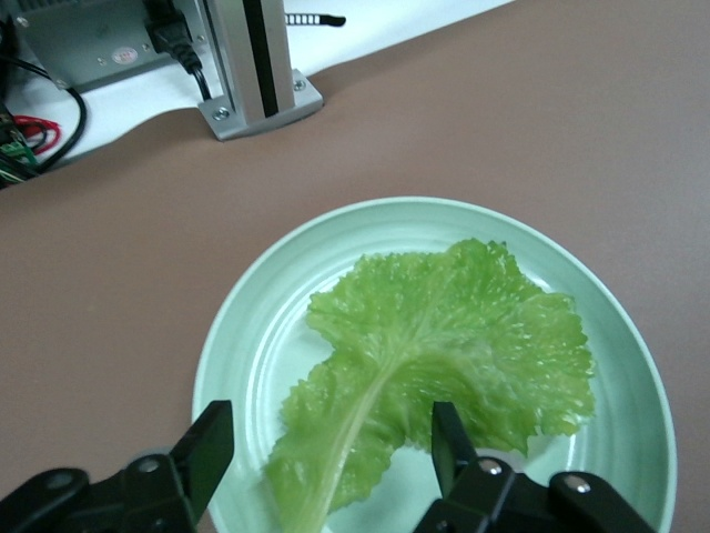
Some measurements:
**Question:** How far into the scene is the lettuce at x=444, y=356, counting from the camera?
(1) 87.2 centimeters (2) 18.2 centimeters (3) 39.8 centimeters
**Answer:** (2) 18.2 centimeters

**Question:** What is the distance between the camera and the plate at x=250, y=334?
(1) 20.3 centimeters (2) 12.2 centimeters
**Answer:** (1) 20.3 centimeters

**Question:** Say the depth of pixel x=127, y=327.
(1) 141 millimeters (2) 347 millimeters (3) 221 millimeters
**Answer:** (3) 221 millimeters

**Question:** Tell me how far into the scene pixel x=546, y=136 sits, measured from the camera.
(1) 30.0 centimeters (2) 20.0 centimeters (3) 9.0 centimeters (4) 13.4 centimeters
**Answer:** (1) 30.0 centimeters

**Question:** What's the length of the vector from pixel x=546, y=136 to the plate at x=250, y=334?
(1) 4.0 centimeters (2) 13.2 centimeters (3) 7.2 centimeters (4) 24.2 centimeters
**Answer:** (4) 24.2 centimeters

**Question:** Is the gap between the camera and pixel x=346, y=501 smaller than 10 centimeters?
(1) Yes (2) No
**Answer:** (2) No

